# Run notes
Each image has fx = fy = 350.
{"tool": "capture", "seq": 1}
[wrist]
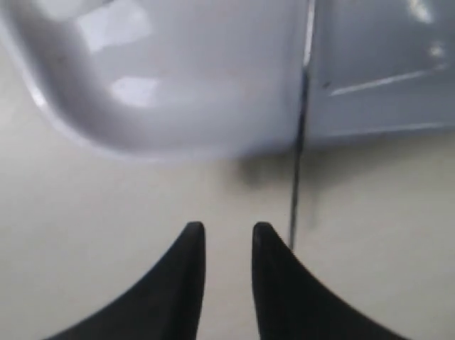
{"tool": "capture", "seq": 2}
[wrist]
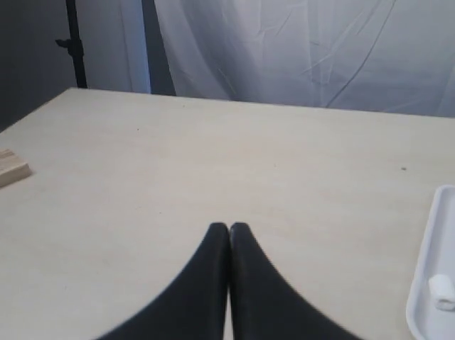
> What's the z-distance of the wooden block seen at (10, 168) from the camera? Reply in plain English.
It's 45.0 centimetres away.
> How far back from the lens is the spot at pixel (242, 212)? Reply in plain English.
Estimated at 41.2 centimetres.
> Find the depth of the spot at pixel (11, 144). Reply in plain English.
53.5 centimetres, roughly.
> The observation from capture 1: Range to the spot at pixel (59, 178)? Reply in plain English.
I'd estimate 13.9 centimetres.
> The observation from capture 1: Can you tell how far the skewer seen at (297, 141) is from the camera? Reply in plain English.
That's 13.0 centimetres.
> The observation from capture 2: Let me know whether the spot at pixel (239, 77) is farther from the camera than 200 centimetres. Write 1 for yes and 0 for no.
0
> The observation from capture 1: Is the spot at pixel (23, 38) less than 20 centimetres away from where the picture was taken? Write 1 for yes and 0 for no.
1
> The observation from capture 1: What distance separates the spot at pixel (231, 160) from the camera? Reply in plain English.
It's about 13.4 centimetres away.
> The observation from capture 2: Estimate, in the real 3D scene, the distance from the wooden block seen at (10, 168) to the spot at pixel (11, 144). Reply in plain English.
I'd say 10.5 centimetres.
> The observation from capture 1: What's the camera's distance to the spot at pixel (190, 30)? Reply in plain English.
10.4 centimetres or so.
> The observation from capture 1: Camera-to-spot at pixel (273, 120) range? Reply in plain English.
The depth is 11.8 centimetres.
